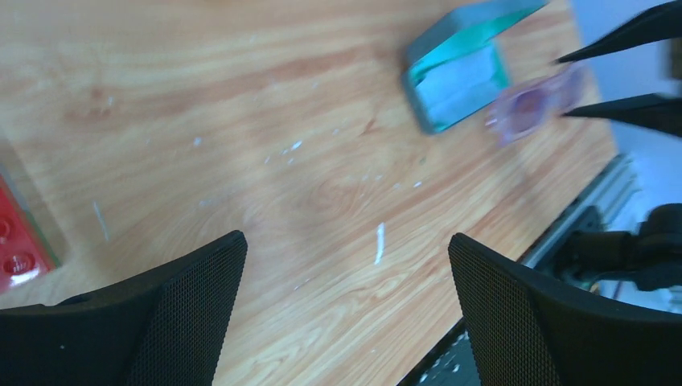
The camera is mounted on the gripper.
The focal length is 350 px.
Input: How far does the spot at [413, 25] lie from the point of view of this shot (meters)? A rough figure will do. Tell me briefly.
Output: 0.35 m from the camera.
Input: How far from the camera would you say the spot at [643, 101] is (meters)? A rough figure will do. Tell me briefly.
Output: Roughly 0.28 m.
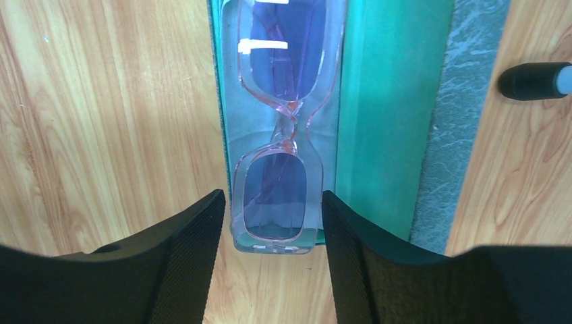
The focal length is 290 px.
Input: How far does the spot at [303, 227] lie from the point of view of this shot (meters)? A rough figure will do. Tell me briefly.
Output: 0.16 m from the camera.
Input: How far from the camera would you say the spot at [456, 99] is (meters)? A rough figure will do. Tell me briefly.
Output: Roughly 0.08 m.
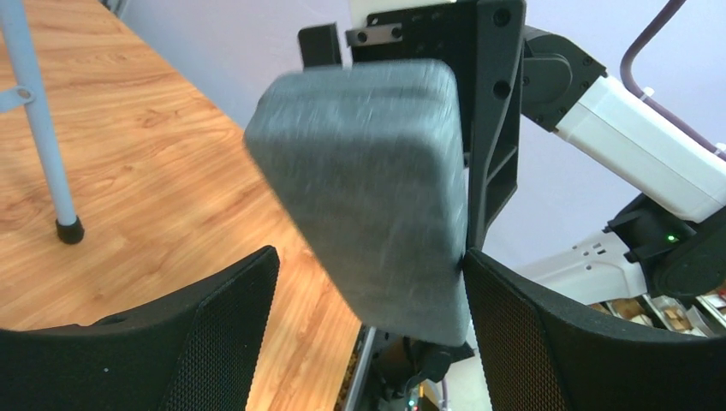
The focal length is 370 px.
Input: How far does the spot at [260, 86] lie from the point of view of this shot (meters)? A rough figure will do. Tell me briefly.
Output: 0.69 m from the camera.
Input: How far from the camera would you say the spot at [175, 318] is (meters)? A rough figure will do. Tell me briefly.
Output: Roughly 0.08 m.
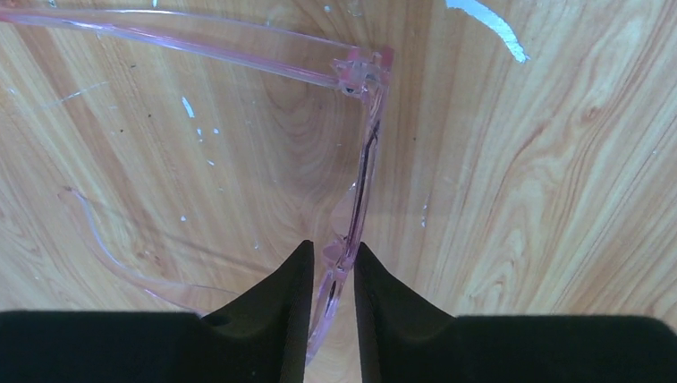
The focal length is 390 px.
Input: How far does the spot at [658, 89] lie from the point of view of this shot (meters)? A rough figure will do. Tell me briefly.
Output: 0.11 m from the camera.
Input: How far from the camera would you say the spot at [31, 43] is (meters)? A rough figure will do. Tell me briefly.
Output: Roughly 0.14 m.
